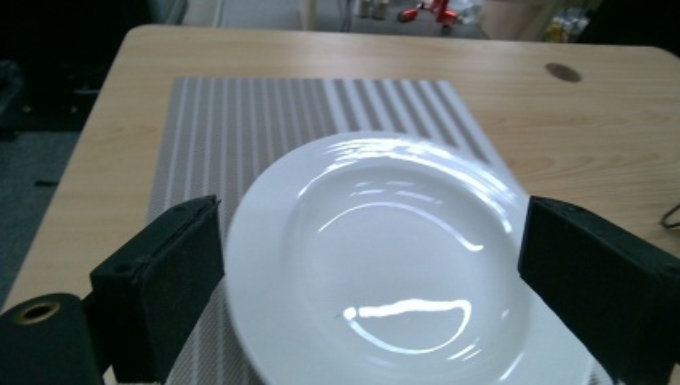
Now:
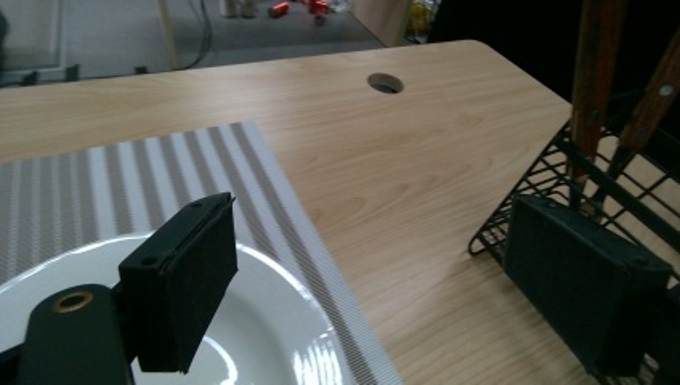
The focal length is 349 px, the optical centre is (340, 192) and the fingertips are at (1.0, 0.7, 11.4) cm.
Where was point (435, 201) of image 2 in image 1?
[622, 176]
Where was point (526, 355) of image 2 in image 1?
out of view
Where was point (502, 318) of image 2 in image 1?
out of view
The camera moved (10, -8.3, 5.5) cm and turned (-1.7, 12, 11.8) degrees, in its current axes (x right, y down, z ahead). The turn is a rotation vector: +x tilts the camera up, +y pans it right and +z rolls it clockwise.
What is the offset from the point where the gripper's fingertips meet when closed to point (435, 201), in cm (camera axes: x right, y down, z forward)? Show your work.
In image 1: (622, 176)
Lens distortion: small
With the camera's turn undone = (622, 176) rotated by (1.7, -12, -11.8) degrees = (510, 125)
Disparity in y = 125 - 201 = -76 px
Pixels from centre = 125 - 192 = -67 px
Depth = (focal length * move down - pixels from centre * move ahead) / disparity = (349 * (-8.3) - (-67) * 5.5) / (-76) = (-2896.7 - (-368.5)) / (-76) = -2528.2 / (-76) = 33.3 cm
Right of the camera = (x - centre x) * depth / focal length = (435 - 340) * 33.3 / 349 = 9.1 cm
Down from the camera = (y - centre y) * depth / focal length = (201 - 192) * 33.3 / 349 = 0.9 cm
From the fingertips = (right, down, depth) - fingertips = (9.1, 0.9, 33.3) - (1.0, 0.7, 11.4) = (8.1, 0.2, 21.9) cm
Between the fingers? no
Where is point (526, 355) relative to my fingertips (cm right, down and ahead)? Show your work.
In image 1: out of view, so can't triangulate
Estimated depth: about 24.4 cm
Right of the camera: about 13.2 cm
Down from the camera: about 11.5 cm
From the fingertips = (right, down, depth) - fingertips = (13.2, 11.5, 24.4) - (1.0, 0.7, 11.4) = (12.2, 10.8, 13.0) cm
Between the fingers? no
